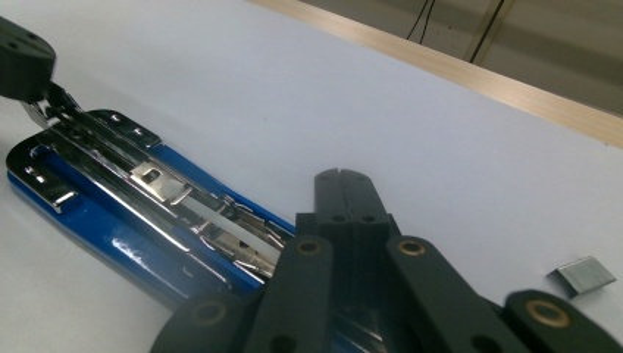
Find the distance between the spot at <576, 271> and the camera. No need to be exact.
14 cm

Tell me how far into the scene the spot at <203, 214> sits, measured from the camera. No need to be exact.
11 cm

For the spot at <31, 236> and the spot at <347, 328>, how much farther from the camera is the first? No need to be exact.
5 cm

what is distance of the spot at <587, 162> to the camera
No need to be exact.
21 cm

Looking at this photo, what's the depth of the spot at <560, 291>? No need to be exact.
14 cm

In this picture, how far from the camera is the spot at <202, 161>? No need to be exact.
17 cm

